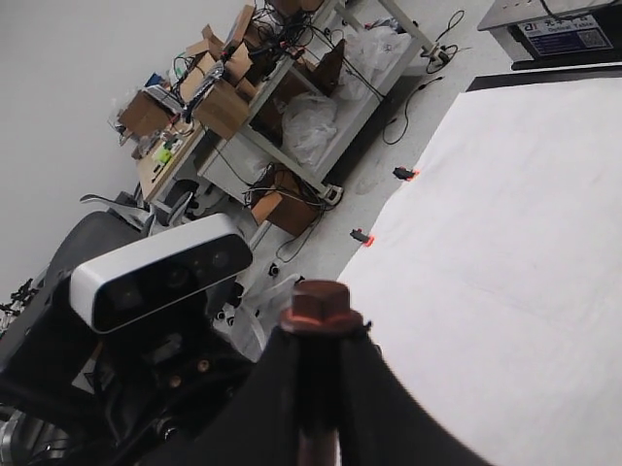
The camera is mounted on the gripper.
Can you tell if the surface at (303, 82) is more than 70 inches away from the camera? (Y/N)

Y

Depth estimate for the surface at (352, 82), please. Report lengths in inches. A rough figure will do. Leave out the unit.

100

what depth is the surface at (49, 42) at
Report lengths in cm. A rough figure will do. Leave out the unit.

323

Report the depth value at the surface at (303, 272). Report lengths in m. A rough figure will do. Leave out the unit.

2.25

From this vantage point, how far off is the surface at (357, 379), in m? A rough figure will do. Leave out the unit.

0.09

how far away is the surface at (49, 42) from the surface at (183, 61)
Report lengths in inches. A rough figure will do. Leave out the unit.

47

